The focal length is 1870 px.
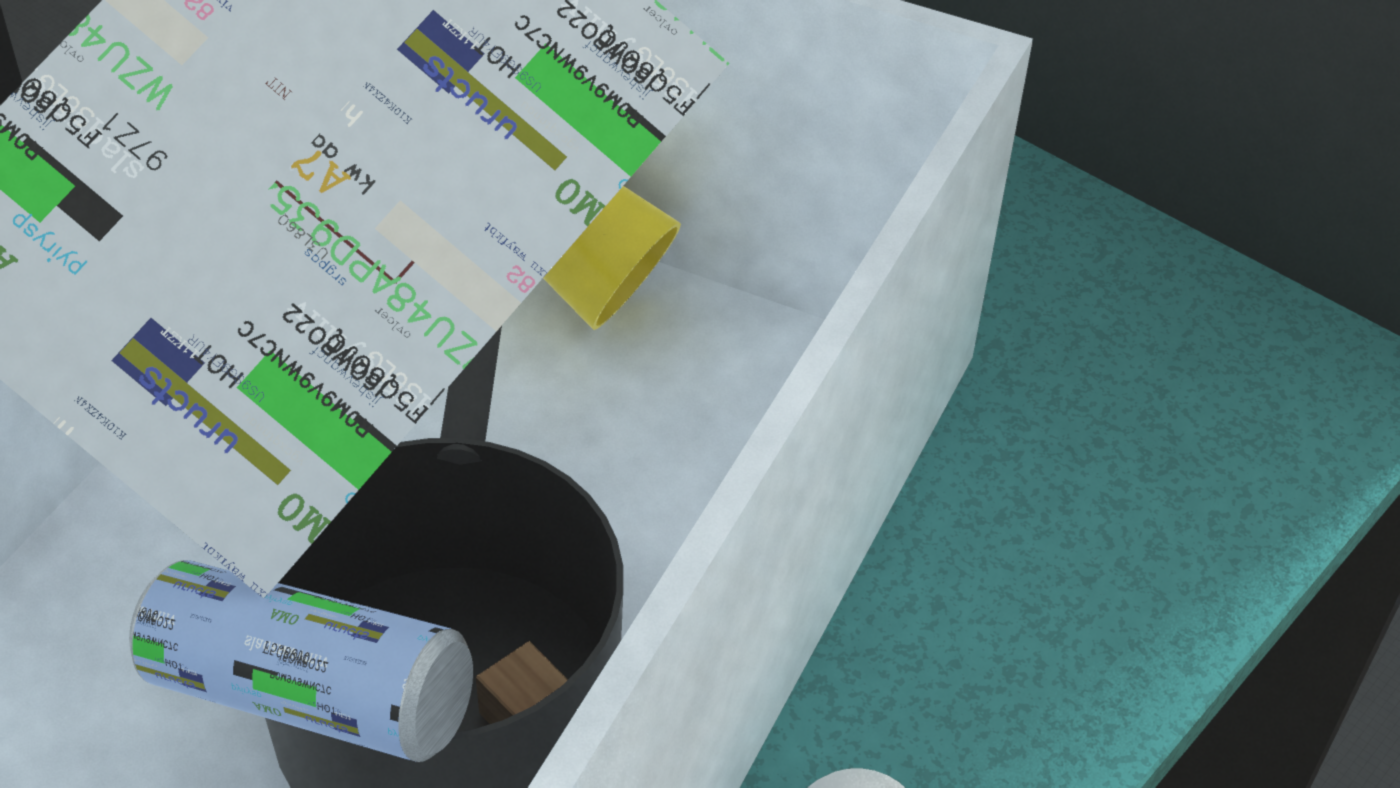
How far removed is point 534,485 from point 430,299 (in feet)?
0.48

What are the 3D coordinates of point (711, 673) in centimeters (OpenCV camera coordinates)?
(0.5, 11.1, 73.9)

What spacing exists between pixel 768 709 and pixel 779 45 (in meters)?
0.34

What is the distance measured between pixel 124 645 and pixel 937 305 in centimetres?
43.1

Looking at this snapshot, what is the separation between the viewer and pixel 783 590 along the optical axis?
81.1 centimetres

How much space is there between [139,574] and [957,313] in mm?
440

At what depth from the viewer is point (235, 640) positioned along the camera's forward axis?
2.417ft

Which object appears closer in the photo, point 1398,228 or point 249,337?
point 249,337

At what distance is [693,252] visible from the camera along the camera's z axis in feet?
3.60

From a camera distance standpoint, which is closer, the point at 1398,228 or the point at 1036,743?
the point at 1036,743

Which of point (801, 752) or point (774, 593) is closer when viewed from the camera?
point (774, 593)

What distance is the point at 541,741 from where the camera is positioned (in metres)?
0.80

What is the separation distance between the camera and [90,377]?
2.448ft

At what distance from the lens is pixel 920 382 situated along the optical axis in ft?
3.10

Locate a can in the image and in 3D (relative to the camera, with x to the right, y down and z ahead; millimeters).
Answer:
(303, 659), at (-154, 103, 726)

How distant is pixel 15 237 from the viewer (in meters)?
0.75

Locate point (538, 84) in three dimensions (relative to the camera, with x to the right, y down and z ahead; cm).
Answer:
(-6.8, -13.1, 78.8)

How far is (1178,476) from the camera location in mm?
1011
